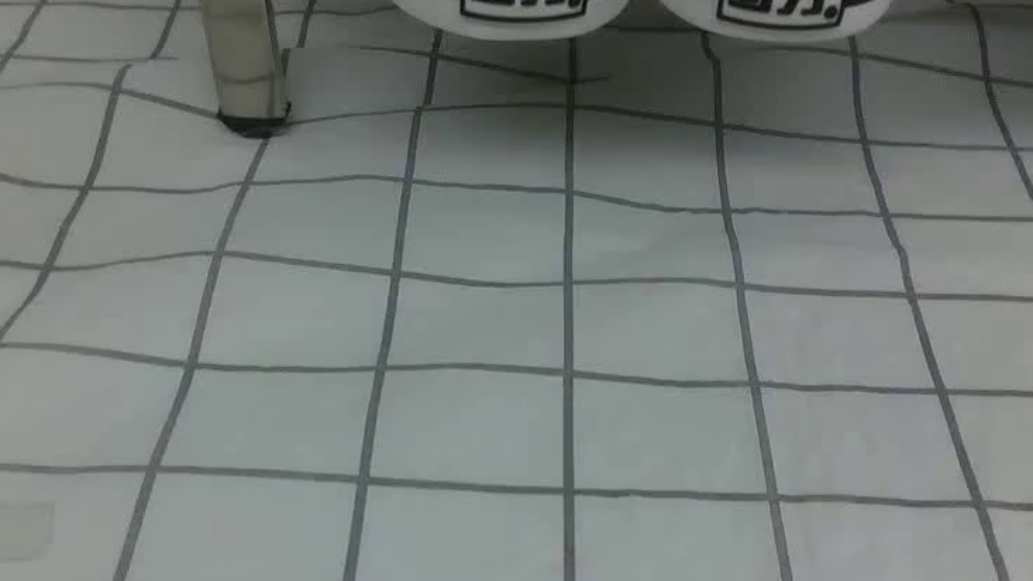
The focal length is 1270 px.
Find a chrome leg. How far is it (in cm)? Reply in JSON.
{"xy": [240, 95], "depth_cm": 39.3}
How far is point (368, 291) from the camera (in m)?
0.345
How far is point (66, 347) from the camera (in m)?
0.325
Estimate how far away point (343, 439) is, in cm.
30.5
